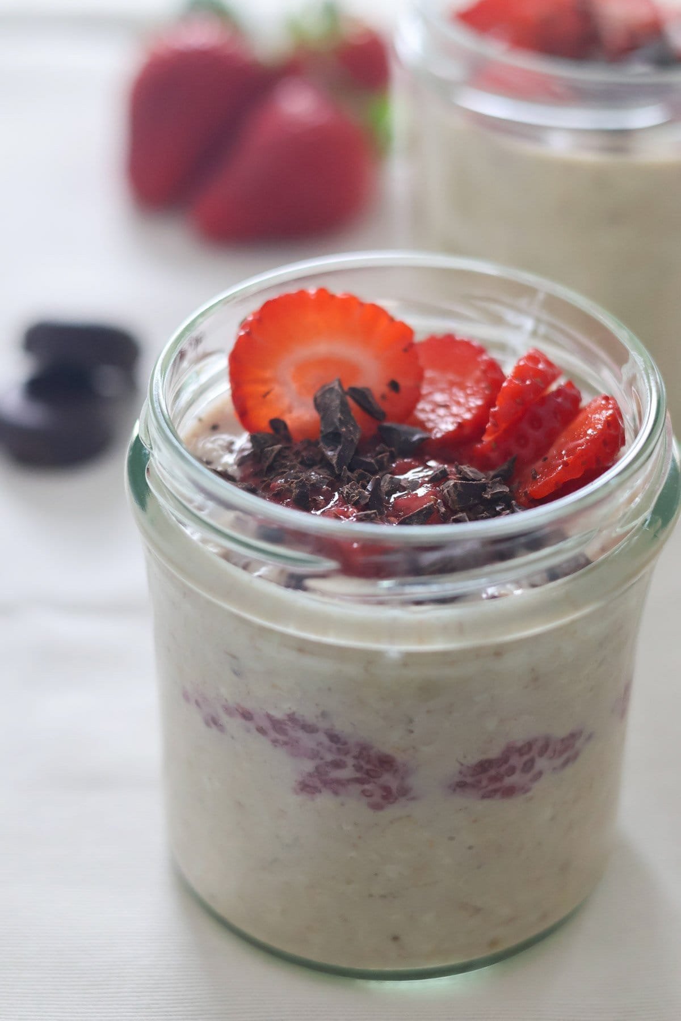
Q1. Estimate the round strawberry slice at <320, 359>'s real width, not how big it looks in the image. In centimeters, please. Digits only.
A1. 2.8

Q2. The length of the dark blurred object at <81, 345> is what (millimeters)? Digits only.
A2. 25

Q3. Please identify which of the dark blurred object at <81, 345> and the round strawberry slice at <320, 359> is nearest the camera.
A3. round strawberry slice

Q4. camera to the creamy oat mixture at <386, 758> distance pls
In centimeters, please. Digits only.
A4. 24.5

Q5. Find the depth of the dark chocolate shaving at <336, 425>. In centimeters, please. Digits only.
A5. 26.6

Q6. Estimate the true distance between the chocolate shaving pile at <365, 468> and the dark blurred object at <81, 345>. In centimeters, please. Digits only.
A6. 14.2

